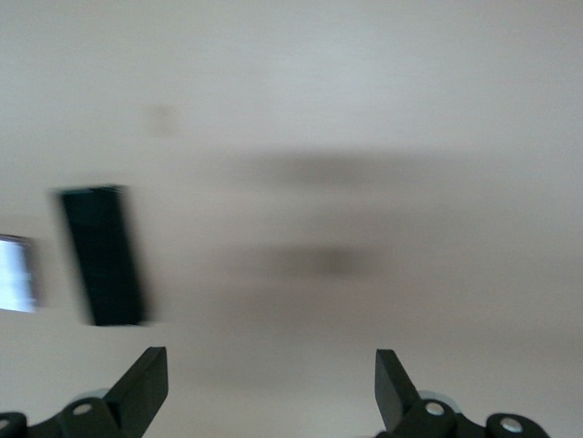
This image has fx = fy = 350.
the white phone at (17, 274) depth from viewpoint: 0.389 m
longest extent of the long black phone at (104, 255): 0.158 m
